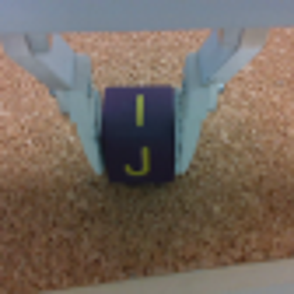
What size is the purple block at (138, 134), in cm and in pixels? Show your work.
Actual span ~ 4.9 cm
Endpoints: (138, 89), (138, 183)
Span in the image = 183 - 89 = 94 px
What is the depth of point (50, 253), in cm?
17.5
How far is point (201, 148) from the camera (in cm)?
21.2
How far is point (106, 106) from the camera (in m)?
0.173
